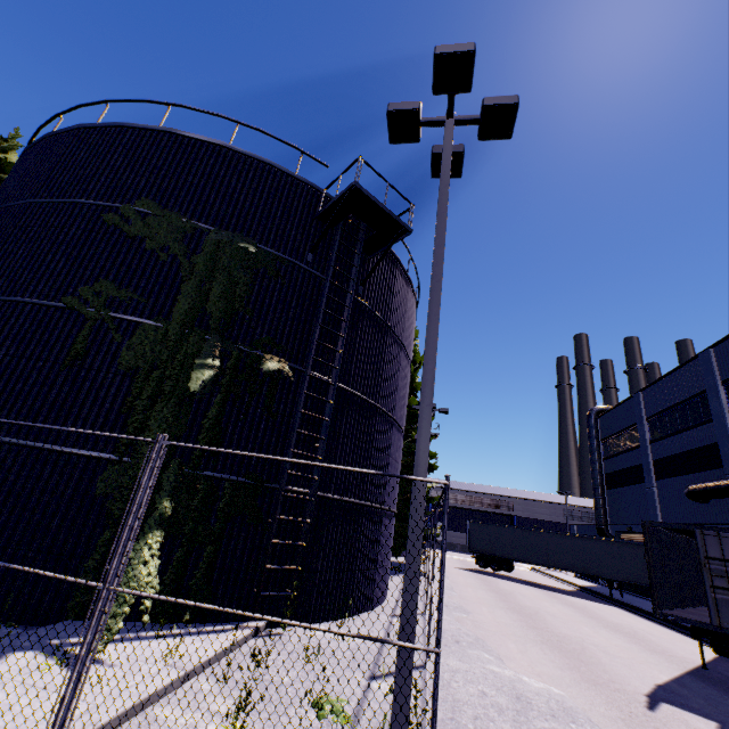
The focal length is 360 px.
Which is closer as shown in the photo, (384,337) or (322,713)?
(322,713)

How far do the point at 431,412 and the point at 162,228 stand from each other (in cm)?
881

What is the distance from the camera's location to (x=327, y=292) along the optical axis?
36.9 feet

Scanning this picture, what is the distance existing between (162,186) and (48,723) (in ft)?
35.9

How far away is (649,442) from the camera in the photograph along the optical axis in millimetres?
27953

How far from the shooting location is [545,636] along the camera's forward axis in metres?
11.9

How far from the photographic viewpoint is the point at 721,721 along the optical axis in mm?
7266

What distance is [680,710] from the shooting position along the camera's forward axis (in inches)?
296

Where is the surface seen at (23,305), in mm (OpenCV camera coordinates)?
(-7912, -1360, 8453)

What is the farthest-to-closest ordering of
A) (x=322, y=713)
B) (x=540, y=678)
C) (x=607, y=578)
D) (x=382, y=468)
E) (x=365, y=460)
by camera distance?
(x=607, y=578) > (x=382, y=468) > (x=365, y=460) > (x=540, y=678) > (x=322, y=713)

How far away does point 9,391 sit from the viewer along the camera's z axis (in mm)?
7668

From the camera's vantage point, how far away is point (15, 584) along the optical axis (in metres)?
6.51

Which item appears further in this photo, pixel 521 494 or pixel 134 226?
pixel 521 494

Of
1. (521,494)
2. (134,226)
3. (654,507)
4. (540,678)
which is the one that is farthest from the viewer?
(521,494)

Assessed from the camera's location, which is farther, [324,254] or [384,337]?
[384,337]

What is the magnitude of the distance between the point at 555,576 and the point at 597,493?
27.7 ft

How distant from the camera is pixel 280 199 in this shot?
36.5 ft

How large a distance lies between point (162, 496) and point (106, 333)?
13.2 feet

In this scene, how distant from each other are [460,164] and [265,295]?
19.0ft

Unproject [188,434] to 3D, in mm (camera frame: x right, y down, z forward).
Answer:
(-3953, 1574, 8188)

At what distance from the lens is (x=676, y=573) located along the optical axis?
11648 millimetres

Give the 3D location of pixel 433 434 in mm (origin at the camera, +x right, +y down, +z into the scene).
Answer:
(6771, 6883, 35812)

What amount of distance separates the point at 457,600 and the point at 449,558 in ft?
81.1
